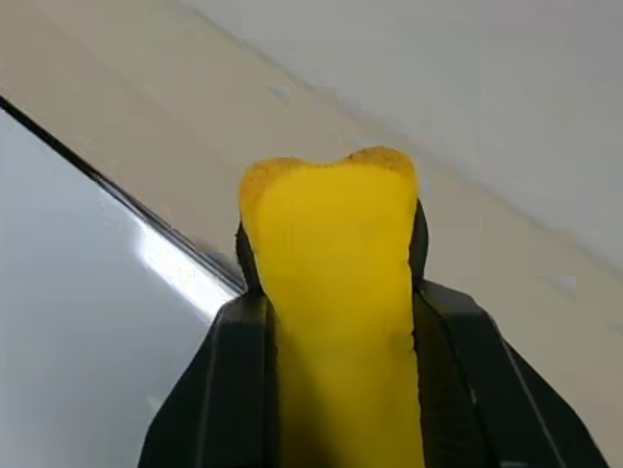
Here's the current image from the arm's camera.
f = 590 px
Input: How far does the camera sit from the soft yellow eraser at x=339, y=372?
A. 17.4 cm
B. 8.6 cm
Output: B.
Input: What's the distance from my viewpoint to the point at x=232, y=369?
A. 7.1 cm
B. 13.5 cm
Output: A.
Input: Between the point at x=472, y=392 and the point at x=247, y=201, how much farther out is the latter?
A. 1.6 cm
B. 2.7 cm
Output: B.
